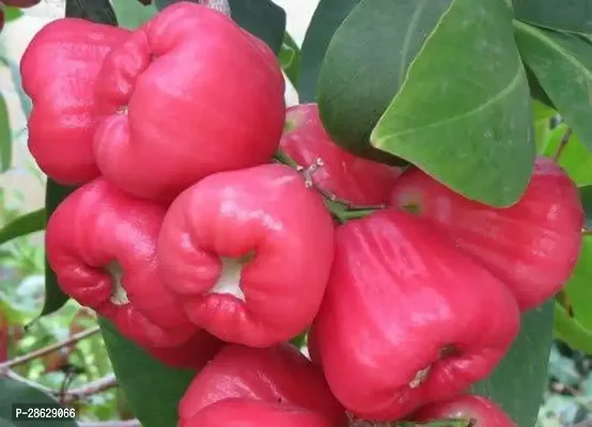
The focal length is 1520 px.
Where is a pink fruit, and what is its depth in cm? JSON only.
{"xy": [509, 232], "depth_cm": 40.3}
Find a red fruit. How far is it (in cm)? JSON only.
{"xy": [407, 317], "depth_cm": 37.6}
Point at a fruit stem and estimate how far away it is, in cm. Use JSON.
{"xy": [328, 196], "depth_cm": 39.9}
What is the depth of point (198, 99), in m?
0.388
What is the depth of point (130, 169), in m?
0.394
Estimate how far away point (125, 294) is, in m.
0.416
